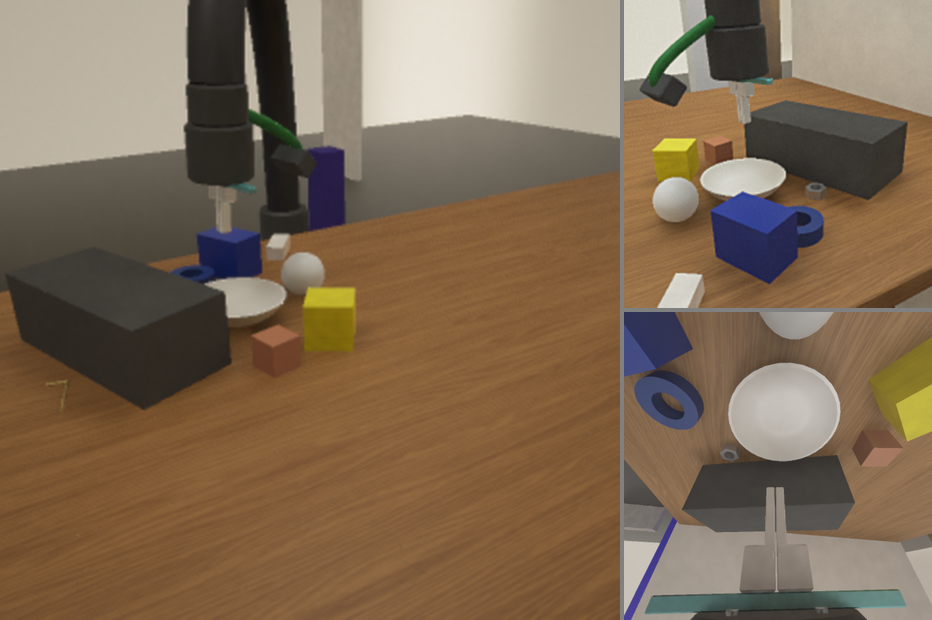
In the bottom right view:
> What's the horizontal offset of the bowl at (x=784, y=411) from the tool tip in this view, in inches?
right: 0.5in
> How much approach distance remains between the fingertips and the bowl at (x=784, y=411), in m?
0.105m
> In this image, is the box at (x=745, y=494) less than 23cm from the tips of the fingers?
yes
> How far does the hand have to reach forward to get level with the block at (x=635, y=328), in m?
0.056m
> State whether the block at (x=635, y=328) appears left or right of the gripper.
left
